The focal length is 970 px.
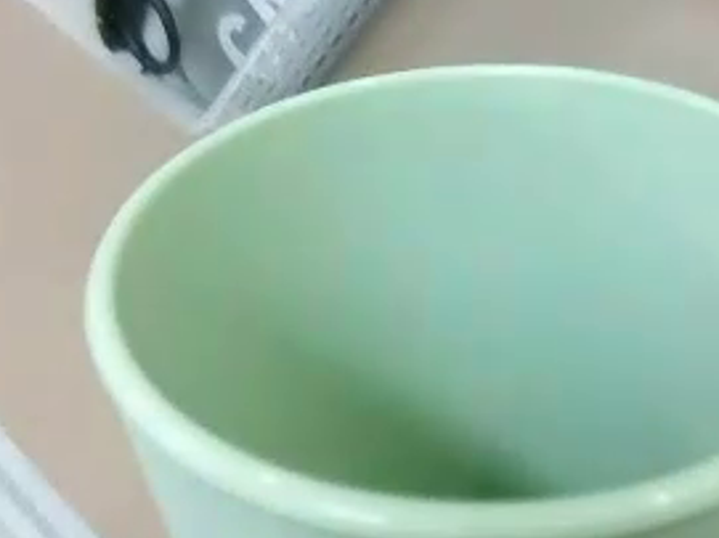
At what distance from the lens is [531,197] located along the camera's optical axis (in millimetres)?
117

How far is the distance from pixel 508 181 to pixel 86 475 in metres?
0.392

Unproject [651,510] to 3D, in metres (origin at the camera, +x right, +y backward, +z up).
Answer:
(0.020, -0.063, -0.017)

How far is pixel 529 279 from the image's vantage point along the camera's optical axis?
0.399 feet

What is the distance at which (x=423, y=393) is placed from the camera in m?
0.131

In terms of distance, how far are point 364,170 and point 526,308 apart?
28 mm

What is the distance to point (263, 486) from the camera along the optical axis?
0.068 m

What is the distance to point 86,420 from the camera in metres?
0.463

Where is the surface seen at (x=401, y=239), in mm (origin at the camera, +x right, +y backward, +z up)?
(5, -120, 4)

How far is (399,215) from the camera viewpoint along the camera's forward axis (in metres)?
0.119

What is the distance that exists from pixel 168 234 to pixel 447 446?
57 mm

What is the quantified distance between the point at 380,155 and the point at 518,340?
1.23 inches

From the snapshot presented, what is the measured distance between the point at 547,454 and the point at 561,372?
15 mm

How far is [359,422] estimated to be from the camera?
129 millimetres

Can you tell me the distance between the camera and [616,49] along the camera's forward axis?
1.312ft

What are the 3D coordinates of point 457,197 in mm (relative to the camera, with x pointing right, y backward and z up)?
(12, -119, 9)

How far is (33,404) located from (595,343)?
1.357ft

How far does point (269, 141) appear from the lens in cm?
10.9
